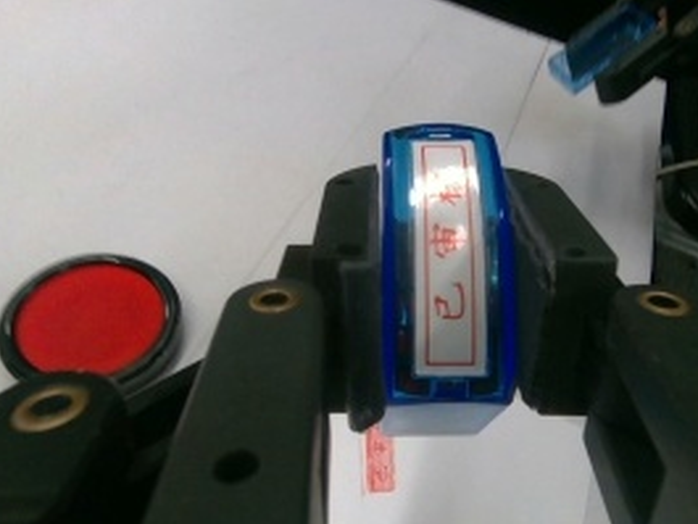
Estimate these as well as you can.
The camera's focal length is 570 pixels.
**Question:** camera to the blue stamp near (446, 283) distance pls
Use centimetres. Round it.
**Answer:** 8 cm.

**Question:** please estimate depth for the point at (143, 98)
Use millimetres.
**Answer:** 354 mm.

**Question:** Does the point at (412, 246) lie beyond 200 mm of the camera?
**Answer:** No.

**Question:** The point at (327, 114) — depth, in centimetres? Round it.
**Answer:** 37 cm.

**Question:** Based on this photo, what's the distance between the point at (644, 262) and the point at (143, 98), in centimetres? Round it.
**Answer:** 32 cm.

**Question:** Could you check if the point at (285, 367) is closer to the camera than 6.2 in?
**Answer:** Yes.

